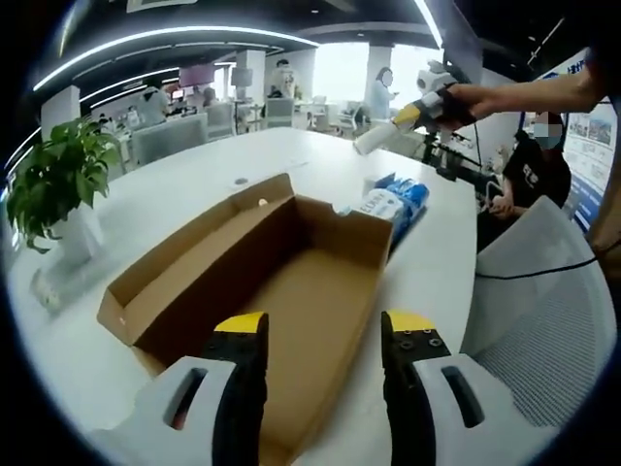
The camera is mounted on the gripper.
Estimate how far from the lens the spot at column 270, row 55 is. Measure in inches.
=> Estimated at 174.0 in.
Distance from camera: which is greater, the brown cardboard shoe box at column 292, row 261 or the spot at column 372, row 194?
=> It's the spot at column 372, row 194.
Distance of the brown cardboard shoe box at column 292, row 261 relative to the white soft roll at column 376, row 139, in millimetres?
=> I'd say 235 mm.
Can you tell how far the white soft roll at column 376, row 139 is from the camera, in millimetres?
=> Somewhere near 299 mm.
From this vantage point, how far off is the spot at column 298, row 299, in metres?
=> Looks like 0.258 m.
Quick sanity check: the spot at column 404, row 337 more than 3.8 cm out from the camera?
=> Yes.
